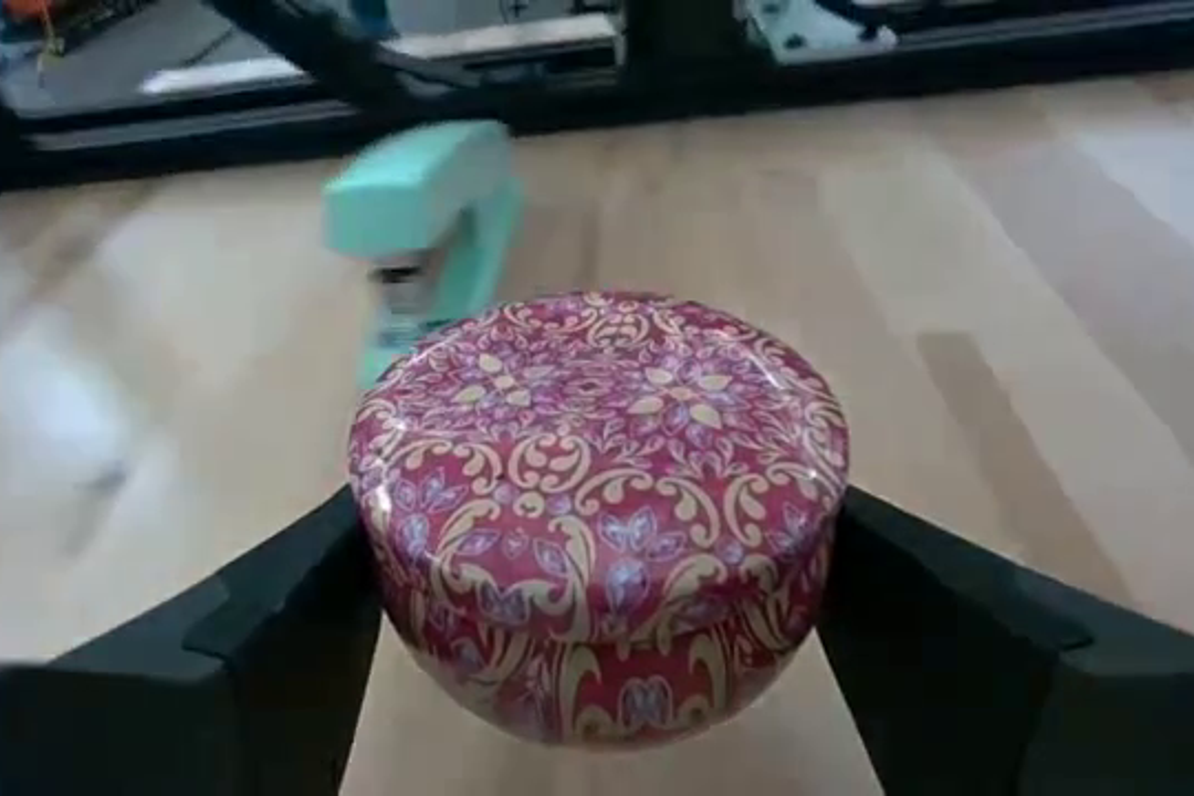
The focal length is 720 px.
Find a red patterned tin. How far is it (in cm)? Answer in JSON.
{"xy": [600, 498], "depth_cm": 7.9}
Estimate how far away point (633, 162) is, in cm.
29.3
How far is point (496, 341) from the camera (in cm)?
10.6
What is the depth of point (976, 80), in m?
0.300
